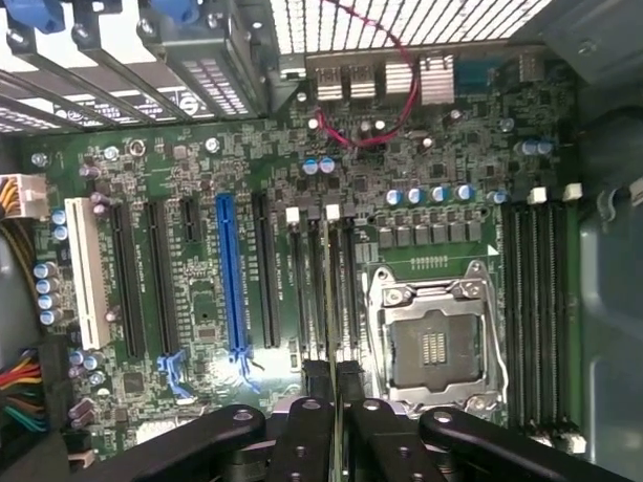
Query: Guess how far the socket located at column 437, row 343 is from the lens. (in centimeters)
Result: Approximately 25 centimeters.
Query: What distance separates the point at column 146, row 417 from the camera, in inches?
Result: Its depth is about 10 inches.
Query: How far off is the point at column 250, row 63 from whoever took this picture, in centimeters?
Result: Estimated at 17 centimeters.
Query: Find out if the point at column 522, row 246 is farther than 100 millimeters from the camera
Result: yes
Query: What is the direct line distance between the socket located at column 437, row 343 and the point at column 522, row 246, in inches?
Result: Around 3 inches, point to point.
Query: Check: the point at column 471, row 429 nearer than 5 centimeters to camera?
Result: no
